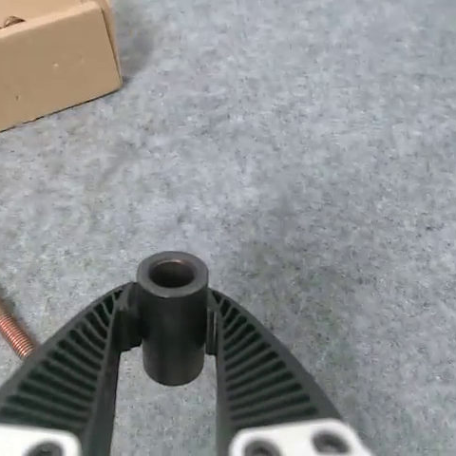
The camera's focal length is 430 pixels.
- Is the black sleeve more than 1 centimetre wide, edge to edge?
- Yes.
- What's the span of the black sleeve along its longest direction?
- 4.1 centimetres.
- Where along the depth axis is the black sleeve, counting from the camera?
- 11.3 centimetres.
